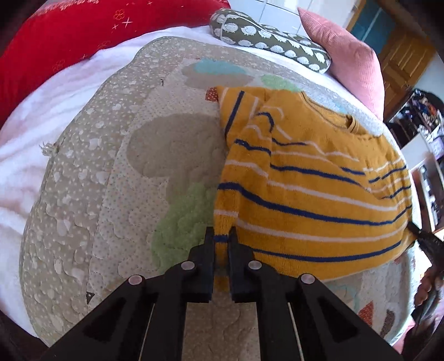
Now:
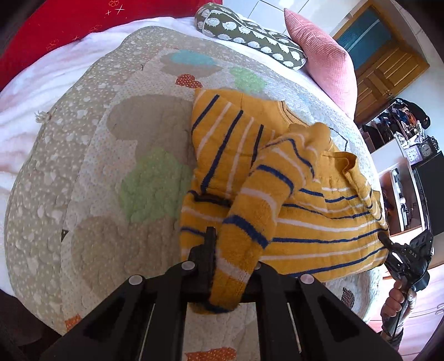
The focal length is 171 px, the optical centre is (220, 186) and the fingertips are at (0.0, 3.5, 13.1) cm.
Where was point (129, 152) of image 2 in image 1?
[159, 192]
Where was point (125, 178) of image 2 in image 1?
[158, 227]
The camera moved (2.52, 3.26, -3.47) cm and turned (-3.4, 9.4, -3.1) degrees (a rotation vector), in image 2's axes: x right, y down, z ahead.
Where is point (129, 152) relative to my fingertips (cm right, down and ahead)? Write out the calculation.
In image 1: (159, 192)
Lens distortion: too large to triangulate
Depth ≈ 17.3 cm
Right of the camera ≈ -10.4 cm
Down from the camera ≈ -3.9 cm
From the fingertips = (right, down, depth) - fingertips = (-10.4, -3.9, 17.3) - (0.0, 3.5, 13.1) = (-10.4, -7.4, 4.2) cm
Between the fingers? no
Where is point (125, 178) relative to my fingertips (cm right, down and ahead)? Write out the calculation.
In image 1: (158, 227)
Lens distortion: too large to triangulate
Depth ≈ 16.2 cm
Right of the camera ≈ -10.1 cm
Down from the camera ≈ -0.9 cm
From the fingertips = (right, down, depth) - fingertips = (-10.1, -0.9, 16.2) - (0.0, 3.5, 13.1) = (-10.1, -4.4, 3.1) cm
Between the fingers? no
